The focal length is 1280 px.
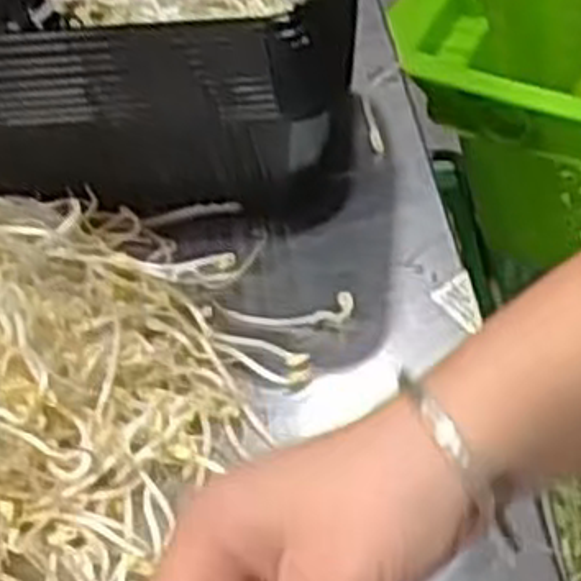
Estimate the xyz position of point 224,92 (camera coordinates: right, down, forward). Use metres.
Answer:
(-0.024, -0.072, 0.483)

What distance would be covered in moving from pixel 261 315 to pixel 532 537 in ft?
0.48

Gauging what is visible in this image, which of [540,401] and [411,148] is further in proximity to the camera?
[411,148]

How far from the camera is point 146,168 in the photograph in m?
0.54

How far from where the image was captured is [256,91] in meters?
0.48

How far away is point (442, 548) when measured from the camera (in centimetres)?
31.6

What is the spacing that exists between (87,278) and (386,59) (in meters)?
0.19

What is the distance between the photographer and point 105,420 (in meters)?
0.46

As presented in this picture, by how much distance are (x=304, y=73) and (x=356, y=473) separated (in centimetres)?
19.9

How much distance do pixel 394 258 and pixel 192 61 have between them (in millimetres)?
120

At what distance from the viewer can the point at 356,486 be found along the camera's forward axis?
12.63 inches

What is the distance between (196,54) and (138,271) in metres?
0.10

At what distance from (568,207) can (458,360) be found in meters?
0.46

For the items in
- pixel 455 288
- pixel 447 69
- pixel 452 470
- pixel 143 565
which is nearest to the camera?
pixel 452 470

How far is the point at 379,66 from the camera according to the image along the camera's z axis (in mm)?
600

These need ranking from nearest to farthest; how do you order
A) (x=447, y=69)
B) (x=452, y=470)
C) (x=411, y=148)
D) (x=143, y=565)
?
(x=452, y=470), (x=143, y=565), (x=411, y=148), (x=447, y=69)

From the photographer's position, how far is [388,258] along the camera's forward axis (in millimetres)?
532

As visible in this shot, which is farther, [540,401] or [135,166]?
[135,166]

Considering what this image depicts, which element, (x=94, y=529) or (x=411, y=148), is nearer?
(x=94, y=529)

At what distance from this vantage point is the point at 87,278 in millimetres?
503

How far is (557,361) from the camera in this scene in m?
0.33

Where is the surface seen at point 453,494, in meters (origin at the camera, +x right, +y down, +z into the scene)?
(0.041, 0.051, 0.317)

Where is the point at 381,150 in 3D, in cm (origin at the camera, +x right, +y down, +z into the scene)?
(4.0, -6.1, 56.8)
